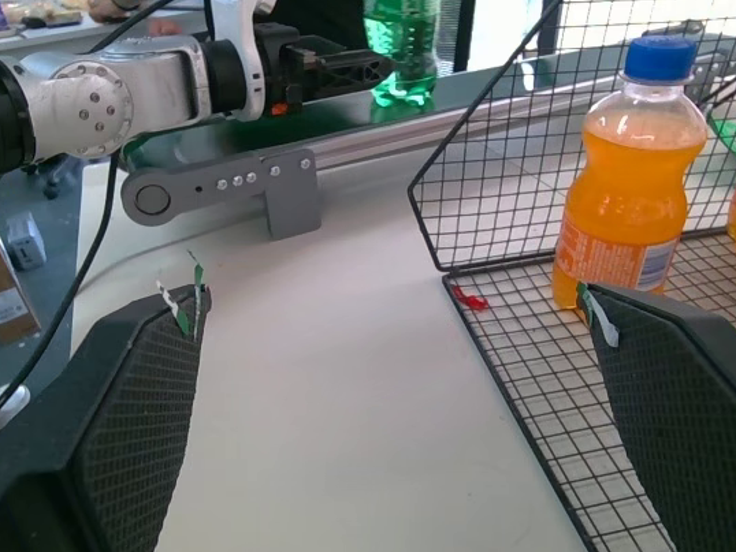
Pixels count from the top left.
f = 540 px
Input: Depth of the spot at pixel (365,320) from the viewer (mm)?
Output: 341 mm
Input: Straight-line distance, the spot at pixel (96,339) to the spot at pixel (590,534) (mm)?
Output: 222 mm
Input: For the spot at pixel (78,380) and the spot at pixel (260,299), whose distance to the camera is larger?
Output: The spot at pixel (260,299)
Input: Which is at less depth: the spot at pixel (96,339) or the spot at pixel (55,90)?
Output: The spot at pixel (96,339)
Input: Distance to the spot at pixel (272,323) exceeds distance to the spot at pixel (590,534) by how much (mm)?
Output: 118 mm
Input: Next, the distance between the spot at pixel (260,299) and the spot at pixel (78,380). Answer in mm.
Output: 301 mm
